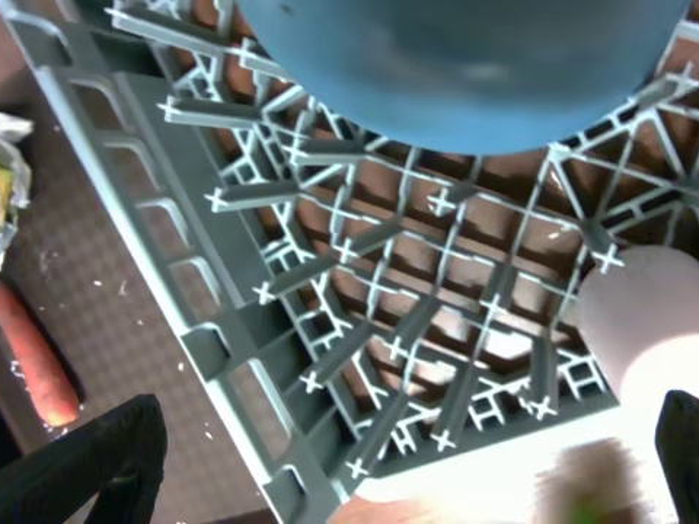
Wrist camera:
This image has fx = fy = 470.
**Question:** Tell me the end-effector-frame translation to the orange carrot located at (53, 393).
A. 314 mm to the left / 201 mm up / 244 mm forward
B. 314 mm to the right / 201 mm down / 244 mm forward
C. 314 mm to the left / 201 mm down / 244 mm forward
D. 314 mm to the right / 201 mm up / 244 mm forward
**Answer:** C

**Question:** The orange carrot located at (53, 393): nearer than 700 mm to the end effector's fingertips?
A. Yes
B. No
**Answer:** A

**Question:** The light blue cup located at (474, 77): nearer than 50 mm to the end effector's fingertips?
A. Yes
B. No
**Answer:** B

